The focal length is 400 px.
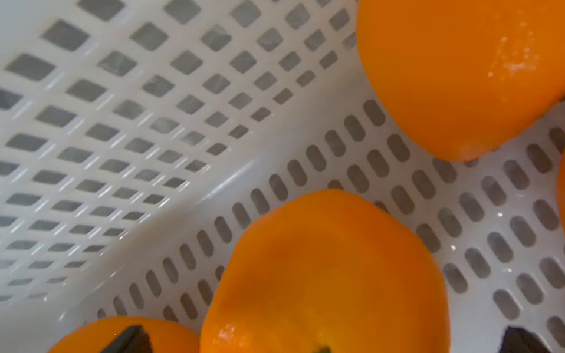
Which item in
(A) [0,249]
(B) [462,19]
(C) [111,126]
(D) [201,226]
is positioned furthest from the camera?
(D) [201,226]

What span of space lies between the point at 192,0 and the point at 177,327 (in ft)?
0.359

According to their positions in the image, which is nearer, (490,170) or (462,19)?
(462,19)

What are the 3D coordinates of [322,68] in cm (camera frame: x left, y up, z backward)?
(-1.6, 3.9, -14.7)

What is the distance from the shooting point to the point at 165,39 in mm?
108

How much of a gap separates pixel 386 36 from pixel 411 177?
0.063 metres

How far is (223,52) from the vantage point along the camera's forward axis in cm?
12.1

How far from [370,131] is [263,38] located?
0.053m

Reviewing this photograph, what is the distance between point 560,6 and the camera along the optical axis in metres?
0.073

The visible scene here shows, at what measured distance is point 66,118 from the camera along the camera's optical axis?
0.114 meters

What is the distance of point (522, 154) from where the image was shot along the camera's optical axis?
13.3 cm

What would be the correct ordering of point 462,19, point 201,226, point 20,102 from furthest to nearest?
point 201,226
point 20,102
point 462,19

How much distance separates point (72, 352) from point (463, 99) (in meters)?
0.138

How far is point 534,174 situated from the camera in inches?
5.19

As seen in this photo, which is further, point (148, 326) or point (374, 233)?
point (148, 326)

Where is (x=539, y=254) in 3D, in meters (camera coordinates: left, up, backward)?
(-0.089, -0.025, -0.133)

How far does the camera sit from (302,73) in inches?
5.74

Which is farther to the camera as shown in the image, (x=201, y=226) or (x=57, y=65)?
(x=201, y=226)

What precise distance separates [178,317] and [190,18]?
0.380ft

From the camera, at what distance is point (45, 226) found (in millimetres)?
149

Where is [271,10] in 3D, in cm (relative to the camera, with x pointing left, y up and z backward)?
(0.3, 4.7, -11.5)

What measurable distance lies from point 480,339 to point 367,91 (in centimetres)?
9.2

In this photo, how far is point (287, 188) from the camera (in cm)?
15.9
